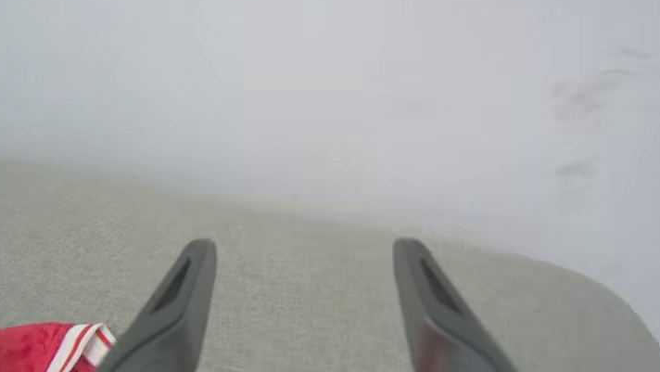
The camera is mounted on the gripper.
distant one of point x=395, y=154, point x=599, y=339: Point x=395, y=154.
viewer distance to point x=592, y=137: 55.9 cm.
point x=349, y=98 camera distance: 57.2 cm.
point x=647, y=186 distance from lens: 57.8 cm.
